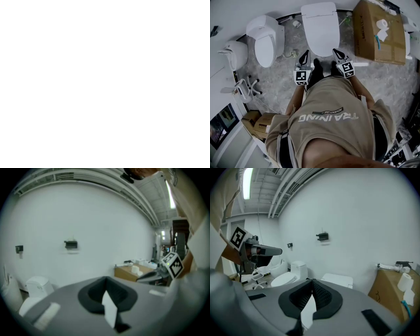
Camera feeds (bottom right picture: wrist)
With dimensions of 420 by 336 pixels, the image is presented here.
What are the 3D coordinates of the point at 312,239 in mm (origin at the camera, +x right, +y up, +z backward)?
(-39, 227, -982)

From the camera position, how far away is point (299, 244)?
126.3 centimetres

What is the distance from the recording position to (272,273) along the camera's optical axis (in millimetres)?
1281

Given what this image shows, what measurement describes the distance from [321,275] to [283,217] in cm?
229.3

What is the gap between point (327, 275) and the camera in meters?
0.723

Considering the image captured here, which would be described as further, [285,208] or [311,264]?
[285,208]

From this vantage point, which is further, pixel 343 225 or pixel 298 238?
pixel 298 238

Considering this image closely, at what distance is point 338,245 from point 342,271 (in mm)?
398

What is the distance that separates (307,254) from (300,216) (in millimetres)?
867

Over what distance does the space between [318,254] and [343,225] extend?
2.090 feet

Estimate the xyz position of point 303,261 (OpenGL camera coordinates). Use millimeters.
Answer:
(-298, -233, -1294)

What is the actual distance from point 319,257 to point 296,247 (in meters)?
0.723

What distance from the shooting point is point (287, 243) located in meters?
1.678

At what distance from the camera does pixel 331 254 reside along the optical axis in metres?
0.816

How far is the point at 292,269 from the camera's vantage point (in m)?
1.051

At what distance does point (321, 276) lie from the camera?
3.346ft

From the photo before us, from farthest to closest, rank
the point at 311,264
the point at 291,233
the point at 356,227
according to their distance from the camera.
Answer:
the point at 291,233 → the point at 311,264 → the point at 356,227

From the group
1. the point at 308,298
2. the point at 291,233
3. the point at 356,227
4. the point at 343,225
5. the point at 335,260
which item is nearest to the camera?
the point at 308,298

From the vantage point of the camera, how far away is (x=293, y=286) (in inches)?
2.74

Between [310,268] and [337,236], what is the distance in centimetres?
87.5

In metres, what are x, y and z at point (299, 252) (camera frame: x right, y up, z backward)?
(-0.392, -0.021, -1.317)

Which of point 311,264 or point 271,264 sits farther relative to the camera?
point 271,264

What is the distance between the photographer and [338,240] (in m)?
0.711
